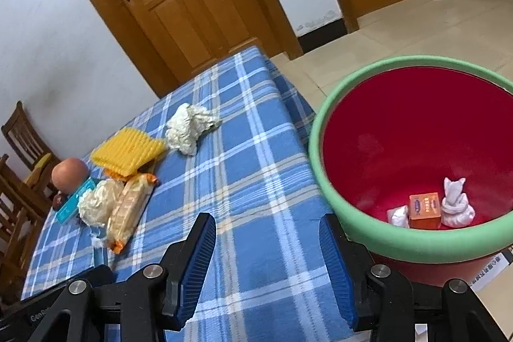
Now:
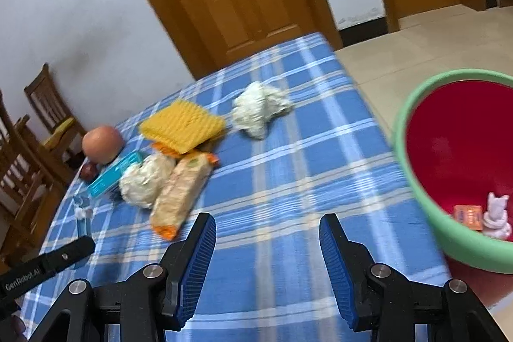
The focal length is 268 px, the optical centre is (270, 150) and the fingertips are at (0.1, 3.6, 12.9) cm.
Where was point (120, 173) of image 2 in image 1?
[78, 199]
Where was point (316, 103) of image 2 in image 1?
[241, 116]
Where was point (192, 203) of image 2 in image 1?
[137, 219]
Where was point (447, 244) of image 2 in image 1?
[371, 244]
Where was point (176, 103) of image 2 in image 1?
[122, 131]
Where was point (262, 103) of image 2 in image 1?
[188, 123]
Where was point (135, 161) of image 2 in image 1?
[89, 187]
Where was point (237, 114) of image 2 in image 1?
[169, 136]
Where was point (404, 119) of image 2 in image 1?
[321, 119]
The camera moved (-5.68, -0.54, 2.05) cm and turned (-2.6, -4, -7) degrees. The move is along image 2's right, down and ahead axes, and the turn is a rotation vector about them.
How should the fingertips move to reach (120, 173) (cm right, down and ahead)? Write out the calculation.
Match in image 1: (78, 199)
Lens distortion: too large to triangulate
Depth by eye ≈ 27.8 cm
Right of the camera ≈ -17.5 cm
Down from the camera ≈ 2.6 cm
From the fingertips = (right, down, depth) − fingertips = (-17.5, 2.6, 27.8) − (0.1, 3.6, 12.9) = (-17.6, -1.0, 14.9) cm
Between the fingers? no
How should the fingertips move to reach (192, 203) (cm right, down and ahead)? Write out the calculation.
Match in image 1: (137, 219)
Lens distortion: too large to triangulate
Depth by eye ≈ 24.8 cm
Right of the camera ≈ -7.5 cm
Down from the camera ≈ 5.1 cm
From the fingertips = (right, down, depth) − fingertips = (-7.5, 5.1, 24.8) − (0.1, 3.6, 12.9) = (-7.6, 1.5, 11.9) cm
Between the fingers? no
